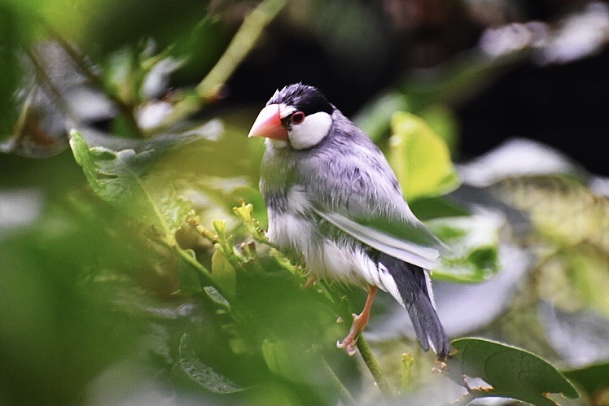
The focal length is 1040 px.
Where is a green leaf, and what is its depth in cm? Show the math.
Location: (132, 181)
Edges: (70, 139), (184, 217)
Size in the image = sqrt((184 - 70)^2 + (217 - 139)^2) = 138 px
Real size ≈ 5.7 cm
Distance = focal length * real size / size in the image = 1040 * 5.7 / 138 = 43.0 cm
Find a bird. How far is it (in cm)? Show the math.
Location: (343, 210)
Edges: (270, 98), (441, 359)
Size in the image = sqrt((441 - 270)^2 + (359 - 98)^2) = 312 px
Real size ≈ 13.2 cm
Distance = focal length * real size / size in the image = 1040 * 13.2 / 312 = 44.0 cm
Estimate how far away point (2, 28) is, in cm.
44.4
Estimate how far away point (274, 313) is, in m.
0.396
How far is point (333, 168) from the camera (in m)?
0.450
